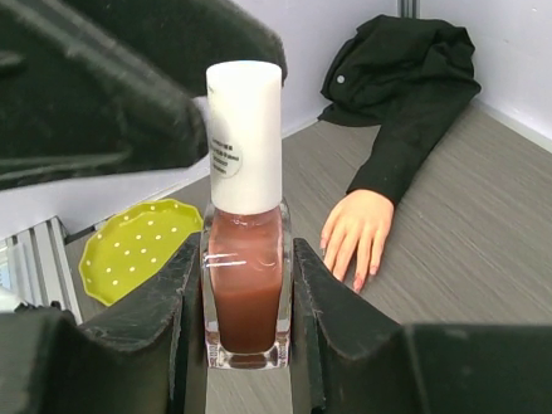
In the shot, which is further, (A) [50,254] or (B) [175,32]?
(A) [50,254]

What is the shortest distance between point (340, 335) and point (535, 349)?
0.141 ft

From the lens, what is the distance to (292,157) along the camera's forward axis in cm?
82.6

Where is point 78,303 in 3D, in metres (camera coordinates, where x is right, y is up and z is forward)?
(-0.279, -0.137, 0.690)

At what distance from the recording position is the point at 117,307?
8.9cm

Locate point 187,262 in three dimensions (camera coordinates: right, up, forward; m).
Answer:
(-0.021, -0.013, 0.116)

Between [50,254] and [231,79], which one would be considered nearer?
[231,79]

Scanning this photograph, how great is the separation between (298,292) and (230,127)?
37 mm

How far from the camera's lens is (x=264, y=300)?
0.354 feet

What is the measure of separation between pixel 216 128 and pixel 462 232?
61.9 cm

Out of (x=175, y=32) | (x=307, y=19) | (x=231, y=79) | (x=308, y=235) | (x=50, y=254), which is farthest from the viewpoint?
(x=307, y=19)

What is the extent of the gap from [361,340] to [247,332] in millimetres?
44

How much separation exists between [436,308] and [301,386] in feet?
1.744

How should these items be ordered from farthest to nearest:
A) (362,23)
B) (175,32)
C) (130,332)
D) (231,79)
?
(362,23)
(175,32)
(231,79)
(130,332)

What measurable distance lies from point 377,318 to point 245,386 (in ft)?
1.697

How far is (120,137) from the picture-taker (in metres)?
0.091

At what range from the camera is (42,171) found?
9.9cm

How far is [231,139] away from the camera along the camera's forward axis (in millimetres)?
101

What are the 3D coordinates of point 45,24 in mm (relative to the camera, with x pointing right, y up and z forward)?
(-41, 32, 84)

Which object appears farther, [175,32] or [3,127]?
[175,32]

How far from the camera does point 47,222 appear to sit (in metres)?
0.821

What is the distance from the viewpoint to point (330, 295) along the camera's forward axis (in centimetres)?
9.7

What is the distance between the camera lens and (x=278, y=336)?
0.376 feet
